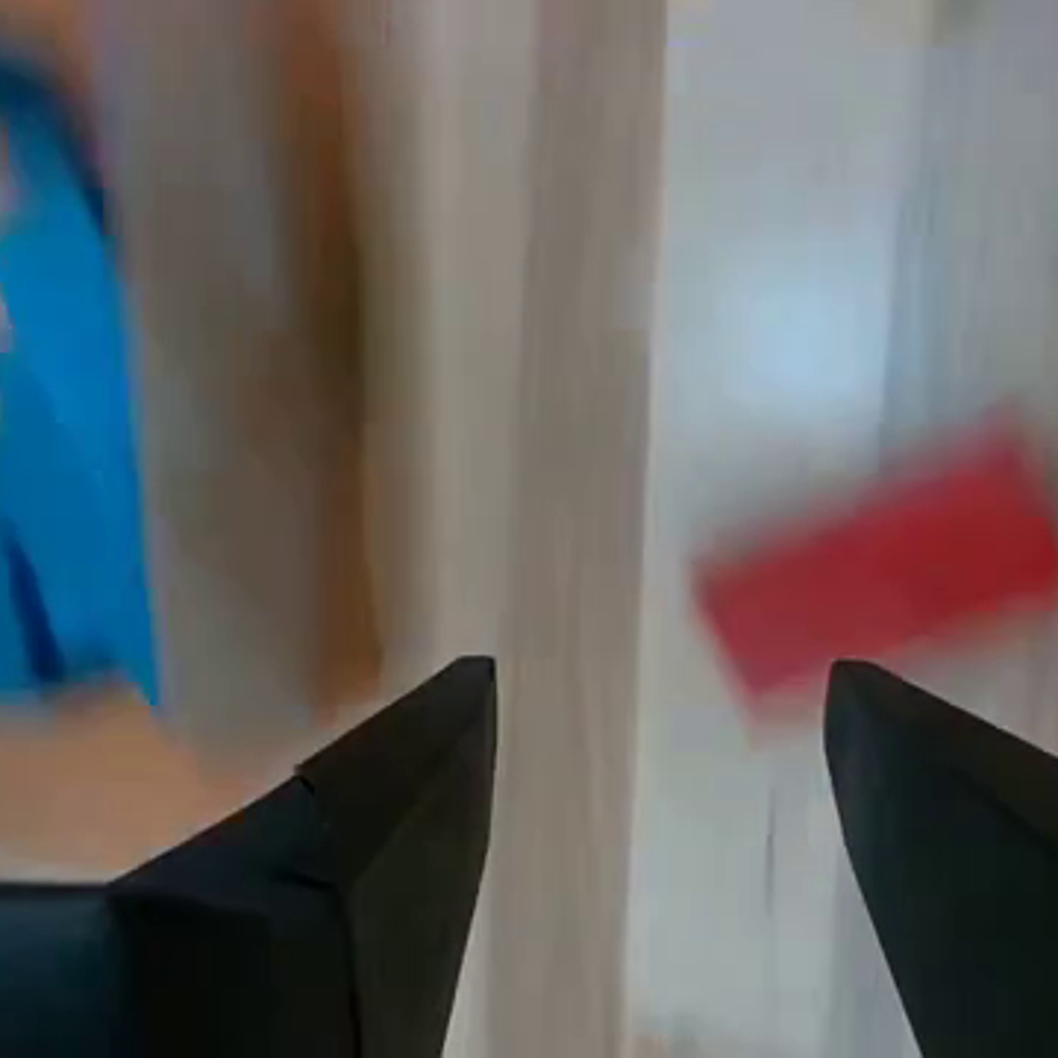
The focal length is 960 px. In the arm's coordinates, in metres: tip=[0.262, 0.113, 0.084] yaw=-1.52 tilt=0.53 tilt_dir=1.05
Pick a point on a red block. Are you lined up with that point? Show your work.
Red block: pixel (889, 559)
Spot straight below the gripper: (799, 625)
Error right in the image ~ 0.015 m
Error up in the image ~ 0.011 m
Image right, in the arm's axes = (cos(yaw), sin(yaw)) = (cos(-1.52), sin(-1.52)) = (0.051, -0.999)
Image up, in the arm's axes = (-sin(yaw), cos(yaw)) = (0.999, 0.051)
Move = error right * image right + error up * image up = 0.015 * (0.051, -0.999) + 0.011 * (0.999, 0.051) = (0.012, -0.014) m
Target = tip + move = (0.262, 0.113) + (0.012, -0.014) = (0.274, 0.099) m
Distance to move = sqrt(0.012**2 + (-0.014)**2) = 0.018 m
Lined up (within 0.02 m)? 0.018 < 0.02, so yes
